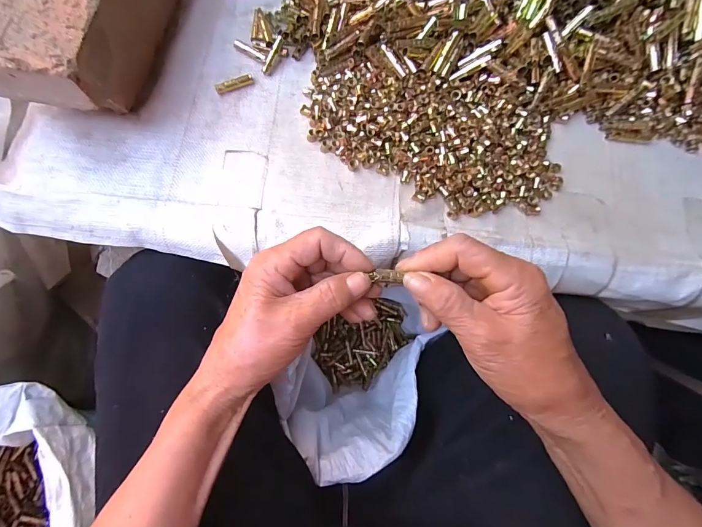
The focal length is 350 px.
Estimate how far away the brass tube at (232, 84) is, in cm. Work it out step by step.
Endpoints: (215, 90), (253, 78)
Actual span: about 4.1 cm
Span in the image = sqrt((253 - 215)^2 + (90 - 78)^2) = 40 px
Distance from the camera = focal length * actual span / span in the image = 350 * 4.1 / 40 = 35.9 cm
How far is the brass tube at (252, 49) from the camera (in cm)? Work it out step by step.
Endpoints: (233, 45), (267, 57)
Actual span: about 3.9 cm
Span in the image = sqrt((267 - 233)^2 + (57 - 45)^2) = 36 px
Distance from the camera = focal length * actual span / span in the image = 350 * 3.9 / 36 = 37.9 cm
